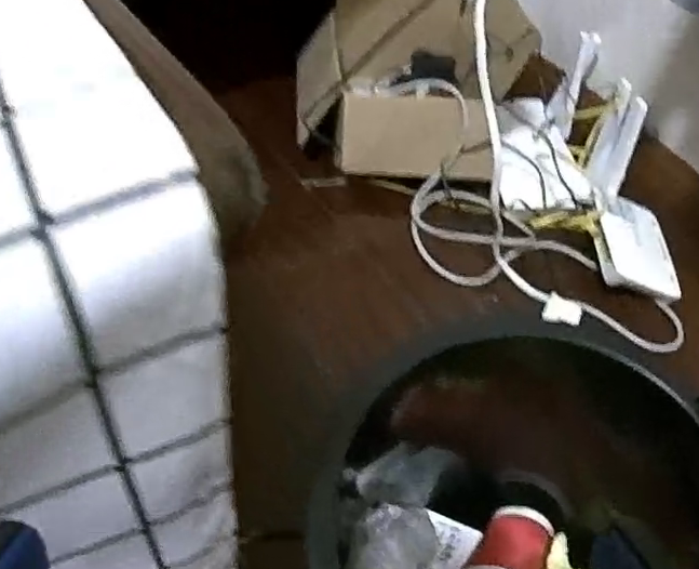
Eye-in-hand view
how far between the point at (x=354, y=269) and the point at (x=652, y=24)
(Unit: m)
Answer: Roughly 0.533 metres
how far between the point at (x=545, y=290) and the point at (x=608, y=118)
(Unit: m)
Answer: Roughly 0.248 metres
how far between the point at (x=180, y=188) and the point at (x=687, y=516)
(Unit: m)
Answer: Roughly 0.357 metres
Could you estimate how far the point at (x=137, y=512) is from the camera? (Unit: m)
Answer: Roughly 0.178 metres
what depth is the point at (x=354, y=269) at
(Unit: m)
Answer: Roughly 0.722 metres
In this picture, how far from the camera is the point at (x=652, y=24)? (Unit: m)
Answer: Roughly 0.783 metres
